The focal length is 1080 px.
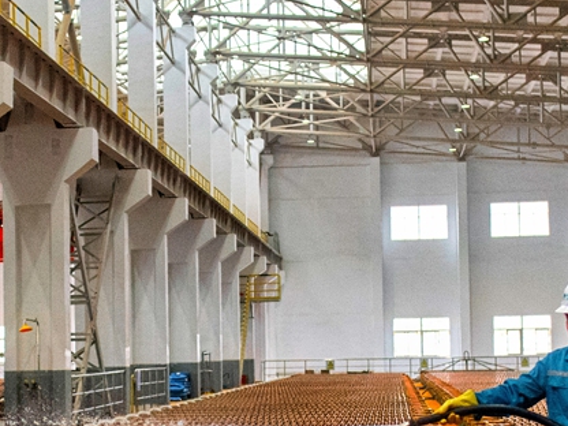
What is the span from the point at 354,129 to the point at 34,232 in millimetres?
27212

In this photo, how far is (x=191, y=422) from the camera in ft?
43.0

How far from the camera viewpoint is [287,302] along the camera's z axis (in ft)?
145

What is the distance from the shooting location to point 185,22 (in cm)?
3002

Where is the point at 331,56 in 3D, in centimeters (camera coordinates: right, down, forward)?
(141, -479, 3415)

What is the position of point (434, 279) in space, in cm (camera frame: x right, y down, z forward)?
(604, 271, 4387)

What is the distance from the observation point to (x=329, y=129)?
45.3 meters

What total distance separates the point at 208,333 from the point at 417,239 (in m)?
14.0

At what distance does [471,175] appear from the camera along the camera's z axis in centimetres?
4457

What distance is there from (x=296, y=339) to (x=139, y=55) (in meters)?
20.9

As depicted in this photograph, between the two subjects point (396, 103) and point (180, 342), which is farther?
point (396, 103)

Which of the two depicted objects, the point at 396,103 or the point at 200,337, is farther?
the point at 396,103

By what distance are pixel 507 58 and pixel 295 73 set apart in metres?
9.24

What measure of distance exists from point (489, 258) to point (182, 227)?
18007 mm

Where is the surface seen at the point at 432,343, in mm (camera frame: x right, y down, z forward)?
(5918, 5263, 43423)

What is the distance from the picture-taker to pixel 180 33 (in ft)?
97.4

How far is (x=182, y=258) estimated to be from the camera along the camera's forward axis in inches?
1182

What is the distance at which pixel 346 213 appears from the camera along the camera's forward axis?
146ft

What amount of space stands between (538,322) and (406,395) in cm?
2507

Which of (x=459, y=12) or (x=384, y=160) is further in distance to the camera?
(x=384, y=160)

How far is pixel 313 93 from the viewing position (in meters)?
40.6
